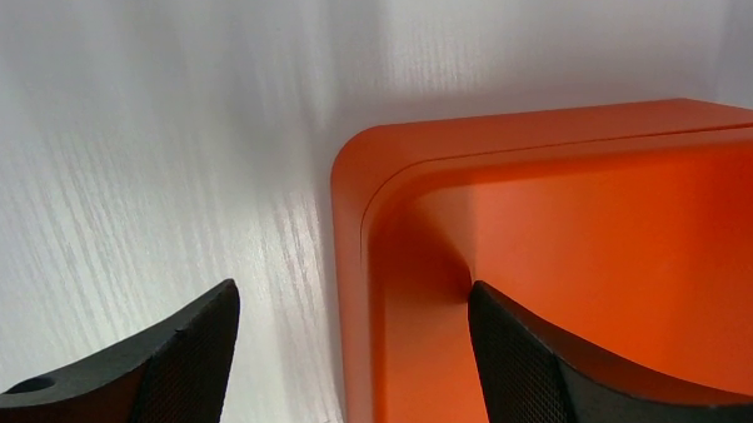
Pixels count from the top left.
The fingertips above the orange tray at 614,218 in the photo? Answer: No.
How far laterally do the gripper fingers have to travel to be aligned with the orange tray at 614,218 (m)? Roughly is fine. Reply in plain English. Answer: Lining my fingers up with the orange tray at 614,218 takes a sideways move of 0.08 m right.
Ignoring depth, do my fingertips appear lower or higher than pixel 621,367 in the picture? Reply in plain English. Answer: In the picture, the fingertips appear higher than pixel 621,367.
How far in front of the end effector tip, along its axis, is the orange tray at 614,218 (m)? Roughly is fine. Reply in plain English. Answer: To be level with the orange tray at 614,218, the gripper must still advance 0.02 m.
